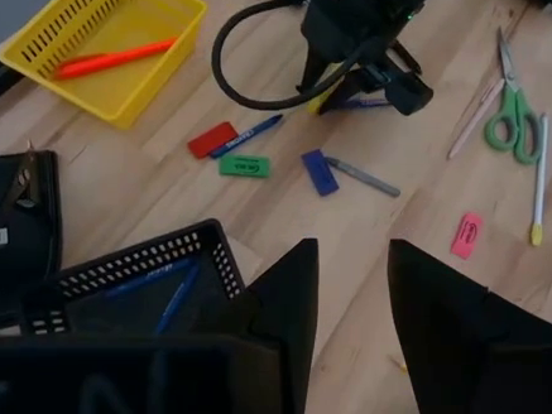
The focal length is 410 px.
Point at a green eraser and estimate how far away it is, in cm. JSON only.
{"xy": [248, 167], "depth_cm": 40.9}
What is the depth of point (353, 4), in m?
0.334
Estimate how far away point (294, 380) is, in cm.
6.7
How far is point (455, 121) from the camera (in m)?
0.492
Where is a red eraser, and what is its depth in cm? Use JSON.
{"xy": [222, 133], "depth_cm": 41.6}
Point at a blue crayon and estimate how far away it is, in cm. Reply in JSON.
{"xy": [270, 123], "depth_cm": 43.2}
